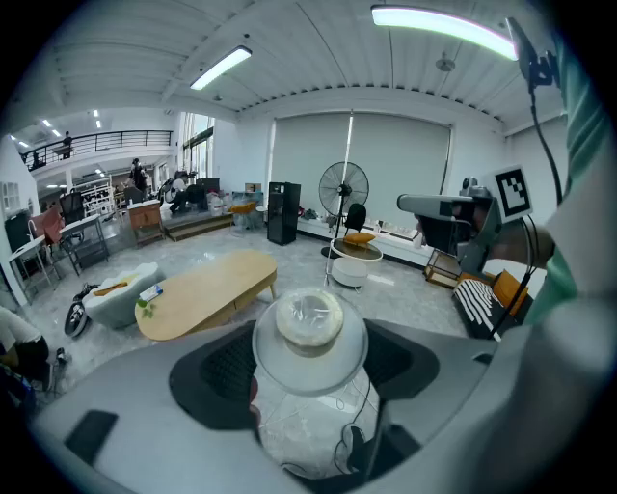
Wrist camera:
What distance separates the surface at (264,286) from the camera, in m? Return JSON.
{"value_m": 1.029}

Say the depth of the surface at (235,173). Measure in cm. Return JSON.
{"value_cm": 371.1}

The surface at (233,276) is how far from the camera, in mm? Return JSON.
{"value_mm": 941}

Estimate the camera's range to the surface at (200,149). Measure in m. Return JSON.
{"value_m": 4.688}

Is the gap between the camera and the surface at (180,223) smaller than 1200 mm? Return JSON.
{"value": false}

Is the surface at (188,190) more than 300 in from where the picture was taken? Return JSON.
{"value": false}

